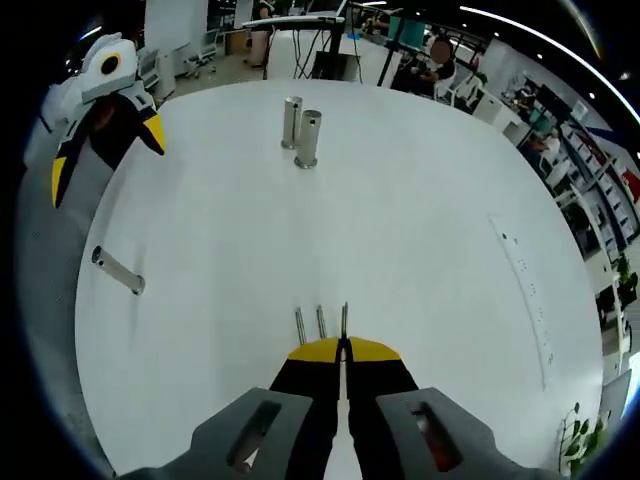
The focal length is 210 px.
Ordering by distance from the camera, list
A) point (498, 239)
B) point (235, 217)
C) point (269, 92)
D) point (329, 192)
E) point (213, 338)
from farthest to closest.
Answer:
1. point (269, 92)
2. point (498, 239)
3. point (329, 192)
4. point (235, 217)
5. point (213, 338)

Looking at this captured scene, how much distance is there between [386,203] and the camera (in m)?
0.221

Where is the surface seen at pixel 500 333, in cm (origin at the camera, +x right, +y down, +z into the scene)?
(18.8, 9.9, 16.6)

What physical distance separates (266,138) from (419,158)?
0.222 m

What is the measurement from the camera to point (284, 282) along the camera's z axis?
16.1 centimetres

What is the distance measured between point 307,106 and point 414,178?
22.2 centimetres

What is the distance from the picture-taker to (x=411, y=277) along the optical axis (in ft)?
0.599

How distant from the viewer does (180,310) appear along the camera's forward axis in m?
0.132

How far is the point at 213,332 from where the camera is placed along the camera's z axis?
0.131m

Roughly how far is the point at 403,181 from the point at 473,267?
0.134 metres

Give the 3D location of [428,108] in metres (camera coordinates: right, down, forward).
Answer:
(0.253, -0.361, 0.434)

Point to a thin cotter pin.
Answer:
[344,320]

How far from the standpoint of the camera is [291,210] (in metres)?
0.195

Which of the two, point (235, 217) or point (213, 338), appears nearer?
point (213, 338)

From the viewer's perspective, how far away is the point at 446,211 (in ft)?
0.775

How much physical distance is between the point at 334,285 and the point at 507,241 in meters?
0.273

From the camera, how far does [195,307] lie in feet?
0.448

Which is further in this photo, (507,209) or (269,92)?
(269,92)
